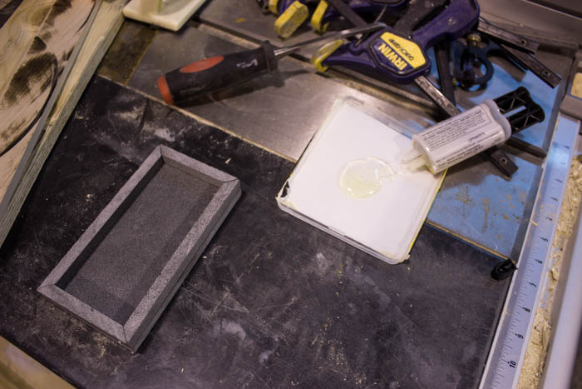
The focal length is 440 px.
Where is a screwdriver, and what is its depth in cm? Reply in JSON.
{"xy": [234, 67], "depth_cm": 41.5}
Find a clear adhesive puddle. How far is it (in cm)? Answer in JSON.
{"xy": [366, 177], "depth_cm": 40.2}
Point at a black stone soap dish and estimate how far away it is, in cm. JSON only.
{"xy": [142, 246], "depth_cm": 37.2}
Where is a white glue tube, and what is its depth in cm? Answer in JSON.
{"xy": [458, 138], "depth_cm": 38.0}
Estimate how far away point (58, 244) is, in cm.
38.5
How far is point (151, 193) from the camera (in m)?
0.390
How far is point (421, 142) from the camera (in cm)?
38.5
